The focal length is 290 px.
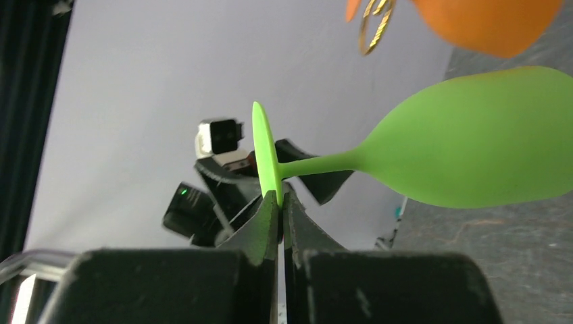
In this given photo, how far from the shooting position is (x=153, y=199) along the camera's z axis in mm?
774

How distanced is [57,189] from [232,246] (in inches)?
34.90

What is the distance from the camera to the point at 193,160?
0.770 meters

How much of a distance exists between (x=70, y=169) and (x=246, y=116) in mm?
476

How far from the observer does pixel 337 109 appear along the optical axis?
2.573 feet

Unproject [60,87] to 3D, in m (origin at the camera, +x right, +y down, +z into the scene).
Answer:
(-0.562, -0.189, 0.724)

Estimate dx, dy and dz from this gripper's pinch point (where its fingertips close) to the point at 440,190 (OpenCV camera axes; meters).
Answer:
(0.082, -0.002, 0.000)

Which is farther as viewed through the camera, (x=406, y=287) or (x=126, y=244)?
(x=126, y=244)

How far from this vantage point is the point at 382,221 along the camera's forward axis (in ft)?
2.719

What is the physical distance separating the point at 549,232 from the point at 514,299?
0.103m

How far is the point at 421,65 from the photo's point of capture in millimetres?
789

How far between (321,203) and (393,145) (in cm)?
20.1

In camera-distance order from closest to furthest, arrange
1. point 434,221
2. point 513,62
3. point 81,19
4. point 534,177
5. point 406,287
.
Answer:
point 406,287
point 534,177
point 513,62
point 434,221
point 81,19

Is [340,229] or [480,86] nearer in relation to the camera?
[480,86]

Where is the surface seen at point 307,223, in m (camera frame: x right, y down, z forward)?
(0.007, 0.020, 0.099)

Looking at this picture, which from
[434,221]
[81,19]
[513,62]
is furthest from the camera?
[81,19]

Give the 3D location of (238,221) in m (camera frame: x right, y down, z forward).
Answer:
(-0.044, 0.055, 0.279)

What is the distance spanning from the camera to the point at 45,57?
2025 mm

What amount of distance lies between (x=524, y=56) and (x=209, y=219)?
57.4cm

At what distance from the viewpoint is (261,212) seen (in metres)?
0.110

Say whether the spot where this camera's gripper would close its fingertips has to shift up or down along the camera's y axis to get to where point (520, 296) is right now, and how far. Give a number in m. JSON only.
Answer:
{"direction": "down", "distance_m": 0.164}

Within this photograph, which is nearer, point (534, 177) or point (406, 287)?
point (406, 287)

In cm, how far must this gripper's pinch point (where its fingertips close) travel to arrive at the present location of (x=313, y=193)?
20.3

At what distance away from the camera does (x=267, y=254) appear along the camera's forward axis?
0.074m

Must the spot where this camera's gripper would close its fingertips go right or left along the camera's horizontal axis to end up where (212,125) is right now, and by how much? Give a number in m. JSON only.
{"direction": "left", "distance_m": 0.085}

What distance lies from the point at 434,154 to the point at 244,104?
0.662 meters

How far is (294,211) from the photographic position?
111mm
